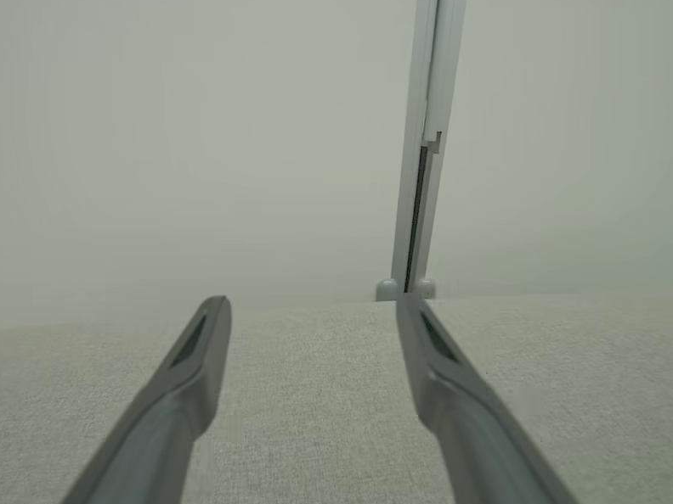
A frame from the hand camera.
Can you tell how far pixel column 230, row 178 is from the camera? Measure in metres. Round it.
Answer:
About 0.68 metres from the camera.
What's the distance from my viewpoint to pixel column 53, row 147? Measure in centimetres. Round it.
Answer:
Approximately 62 centimetres.
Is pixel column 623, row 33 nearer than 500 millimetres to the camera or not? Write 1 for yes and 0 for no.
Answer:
0
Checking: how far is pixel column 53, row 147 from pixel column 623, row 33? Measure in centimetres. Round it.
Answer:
I'd say 92 centimetres.
